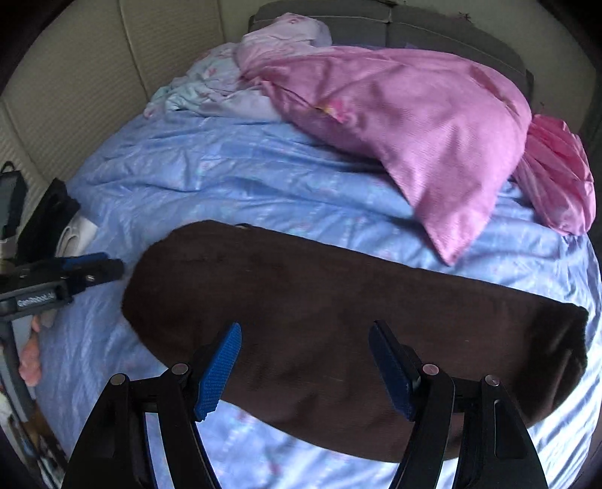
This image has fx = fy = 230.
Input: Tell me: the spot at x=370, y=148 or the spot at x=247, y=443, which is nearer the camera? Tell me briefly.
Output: The spot at x=247, y=443 sits closer.
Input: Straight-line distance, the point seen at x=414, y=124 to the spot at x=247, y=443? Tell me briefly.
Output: Around 39.2 cm.
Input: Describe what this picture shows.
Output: A robot's gripper fingers with blue pads reach toward a dark brown piece of cloth lying on a blue bed sheet, with bunched pink fabric behind it and part of another device at the left.
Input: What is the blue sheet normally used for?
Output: Covering a mattress
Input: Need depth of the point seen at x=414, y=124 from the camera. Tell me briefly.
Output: I'd estimate 21.9 cm.
